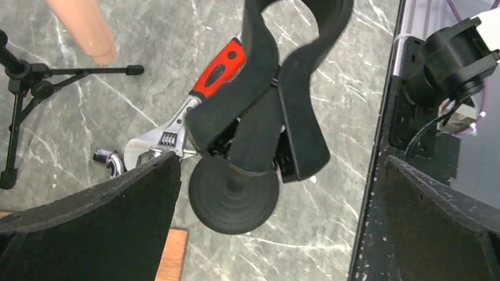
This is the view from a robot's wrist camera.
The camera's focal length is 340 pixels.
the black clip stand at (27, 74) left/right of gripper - Left.
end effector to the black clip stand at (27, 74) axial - 0.18 m.
